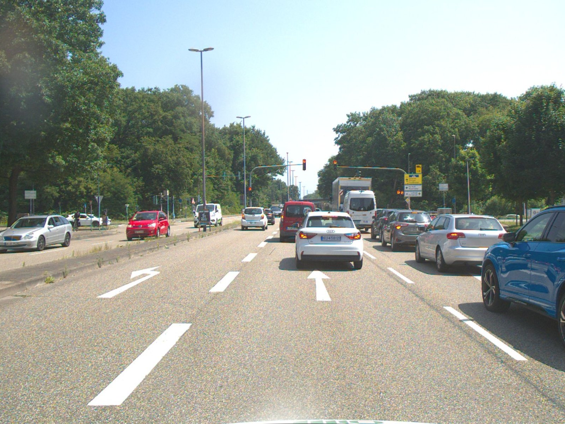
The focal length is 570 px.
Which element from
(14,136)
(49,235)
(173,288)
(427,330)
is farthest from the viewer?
(14,136)

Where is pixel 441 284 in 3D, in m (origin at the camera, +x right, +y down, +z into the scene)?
(3.22, 1.41, 11.41)

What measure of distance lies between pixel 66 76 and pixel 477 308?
1125 inches

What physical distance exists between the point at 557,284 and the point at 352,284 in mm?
5291

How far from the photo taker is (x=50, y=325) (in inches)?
294

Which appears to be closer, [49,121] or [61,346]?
[61,346]

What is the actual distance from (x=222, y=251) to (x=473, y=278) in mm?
9599

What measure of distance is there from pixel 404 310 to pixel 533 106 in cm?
2883

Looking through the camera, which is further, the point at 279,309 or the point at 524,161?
the point at 524,161

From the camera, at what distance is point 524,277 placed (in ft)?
24.7

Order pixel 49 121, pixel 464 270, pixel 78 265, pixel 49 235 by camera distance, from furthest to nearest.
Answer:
pixel 49 121 → pixel 49 235 → pixel 464 270 → pixel 78 265

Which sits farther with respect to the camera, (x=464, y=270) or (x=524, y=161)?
(x=524, y=161)

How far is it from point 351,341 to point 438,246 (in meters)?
8.64

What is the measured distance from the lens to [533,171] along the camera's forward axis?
1283 inches

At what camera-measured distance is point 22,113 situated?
102ft

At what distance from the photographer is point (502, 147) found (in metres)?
38.2

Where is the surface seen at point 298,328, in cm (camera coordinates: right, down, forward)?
(21, 141, 726)

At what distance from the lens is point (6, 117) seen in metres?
31.8

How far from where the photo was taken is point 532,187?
3366 cm

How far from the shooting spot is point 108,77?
3330 centimetres

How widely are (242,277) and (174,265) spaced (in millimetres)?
3049

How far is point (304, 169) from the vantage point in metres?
63.0

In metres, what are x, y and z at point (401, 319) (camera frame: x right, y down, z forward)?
(1.65, 1.42, 7.85)
